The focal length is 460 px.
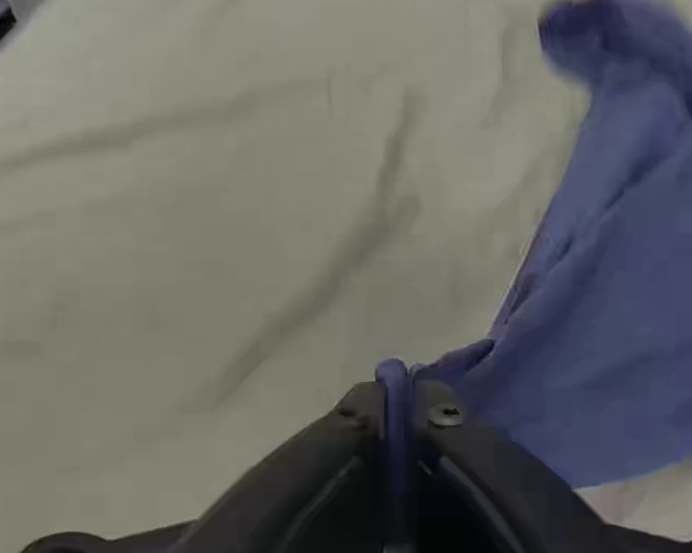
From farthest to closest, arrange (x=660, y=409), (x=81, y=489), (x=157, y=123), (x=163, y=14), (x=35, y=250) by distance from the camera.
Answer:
(x=163, y=14)
(x=157, y=123)
(x=35, y=250)
(x=81, y=489)
(x=660, y=409)

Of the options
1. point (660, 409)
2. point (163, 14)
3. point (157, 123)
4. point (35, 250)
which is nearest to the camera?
point (660, 409)

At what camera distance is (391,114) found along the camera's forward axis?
36.6 centimetres

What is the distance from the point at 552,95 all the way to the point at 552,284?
0.643 feet

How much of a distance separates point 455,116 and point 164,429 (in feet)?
1.024

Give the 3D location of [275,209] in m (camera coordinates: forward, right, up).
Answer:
(0.336, -0.053, 0.048)

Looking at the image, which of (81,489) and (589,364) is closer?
(589,364)

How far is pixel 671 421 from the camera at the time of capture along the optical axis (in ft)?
0.561

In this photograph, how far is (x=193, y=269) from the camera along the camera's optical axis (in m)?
0.321

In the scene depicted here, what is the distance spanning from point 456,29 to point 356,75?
0.125m

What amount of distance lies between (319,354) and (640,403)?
0.172 meters

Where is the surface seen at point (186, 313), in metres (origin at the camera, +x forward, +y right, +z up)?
(0.303, -0.107, -0.027)

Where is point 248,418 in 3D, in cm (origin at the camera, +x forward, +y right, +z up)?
(25.6, -5.6, -8.3)

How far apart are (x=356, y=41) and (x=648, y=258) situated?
373mm

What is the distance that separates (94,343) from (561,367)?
29.9cm

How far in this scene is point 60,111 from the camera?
51.2 cm

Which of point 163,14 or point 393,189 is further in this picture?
point 163,14

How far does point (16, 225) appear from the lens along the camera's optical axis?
40.3cm

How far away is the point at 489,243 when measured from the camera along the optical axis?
281mm

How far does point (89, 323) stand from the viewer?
0.316m

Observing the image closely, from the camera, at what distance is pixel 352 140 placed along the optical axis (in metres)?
0.359

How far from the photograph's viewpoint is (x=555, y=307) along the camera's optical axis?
230 millimetres

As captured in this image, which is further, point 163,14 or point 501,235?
point 163,14
